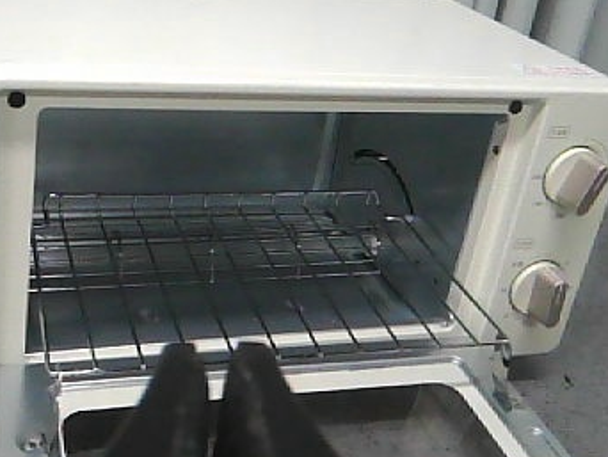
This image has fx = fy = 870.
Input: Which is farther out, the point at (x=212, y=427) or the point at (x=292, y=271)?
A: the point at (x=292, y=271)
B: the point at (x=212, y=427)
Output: A: the point at (x=292, y=271)
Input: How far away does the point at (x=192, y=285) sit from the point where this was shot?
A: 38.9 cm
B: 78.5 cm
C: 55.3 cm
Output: C: 55.3 cm
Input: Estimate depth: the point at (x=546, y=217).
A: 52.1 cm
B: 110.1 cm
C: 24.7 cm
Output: A: 52.1 cm
